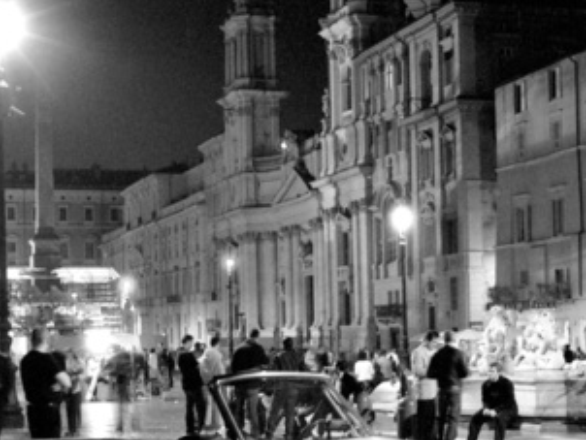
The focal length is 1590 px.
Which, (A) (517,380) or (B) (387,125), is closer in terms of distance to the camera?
(A) (517,380)

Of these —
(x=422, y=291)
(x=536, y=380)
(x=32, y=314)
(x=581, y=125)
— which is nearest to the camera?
(x=536, y=380)

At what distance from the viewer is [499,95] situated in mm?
65731

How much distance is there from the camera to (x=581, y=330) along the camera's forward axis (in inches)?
2318

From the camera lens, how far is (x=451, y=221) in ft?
231

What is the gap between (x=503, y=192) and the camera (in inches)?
2611

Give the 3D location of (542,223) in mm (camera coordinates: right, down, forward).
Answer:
(9976, 154, 63437)

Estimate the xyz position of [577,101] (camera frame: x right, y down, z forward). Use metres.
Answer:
(10.84, -4.52, 60.43)

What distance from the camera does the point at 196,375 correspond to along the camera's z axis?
825 inches

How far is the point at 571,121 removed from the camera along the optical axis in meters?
60.8

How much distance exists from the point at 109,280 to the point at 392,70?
3941 cm

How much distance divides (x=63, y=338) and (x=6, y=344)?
628 inches

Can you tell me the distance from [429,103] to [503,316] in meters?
36.5

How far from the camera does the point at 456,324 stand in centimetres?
6878

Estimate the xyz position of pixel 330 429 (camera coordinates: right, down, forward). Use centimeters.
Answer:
(20, 111, 840)

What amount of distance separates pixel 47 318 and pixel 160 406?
4.71 m

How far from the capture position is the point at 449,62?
229ft

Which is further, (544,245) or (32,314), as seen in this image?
(544,245)

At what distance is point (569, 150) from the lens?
61.0 meters

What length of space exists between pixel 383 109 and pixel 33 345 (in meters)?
63.0

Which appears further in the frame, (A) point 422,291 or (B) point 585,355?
(A) point 422,291

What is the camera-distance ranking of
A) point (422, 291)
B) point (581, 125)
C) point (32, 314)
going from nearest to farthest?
point (32, 314) < point (581, 125) < point (422, 291)

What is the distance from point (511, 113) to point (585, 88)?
5.68 metres
